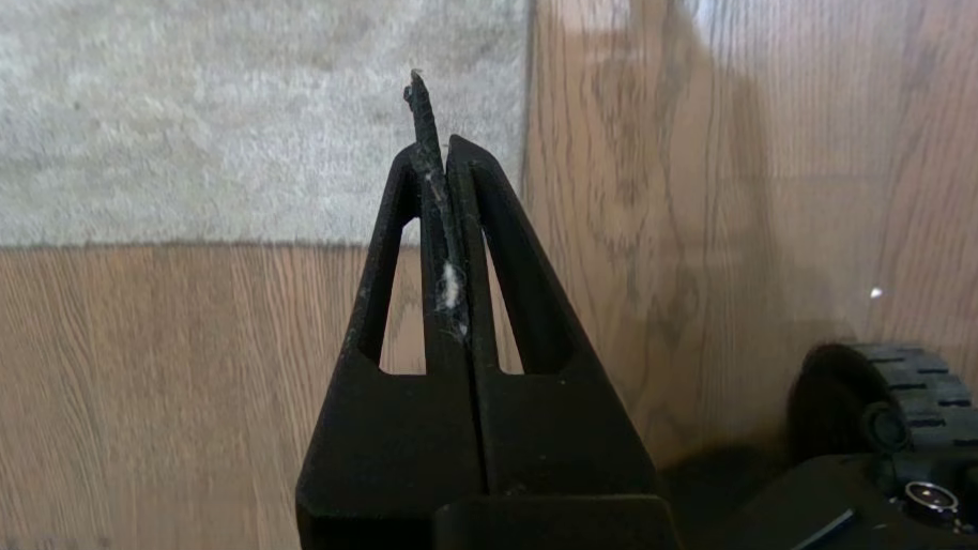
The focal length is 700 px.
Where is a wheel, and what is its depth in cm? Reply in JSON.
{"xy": [880, 399], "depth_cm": 46.5}
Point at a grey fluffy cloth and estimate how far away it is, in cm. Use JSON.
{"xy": [76, 14], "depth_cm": 50.4}
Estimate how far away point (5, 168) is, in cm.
53.6
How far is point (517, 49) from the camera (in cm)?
49.8
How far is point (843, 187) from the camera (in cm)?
52.8
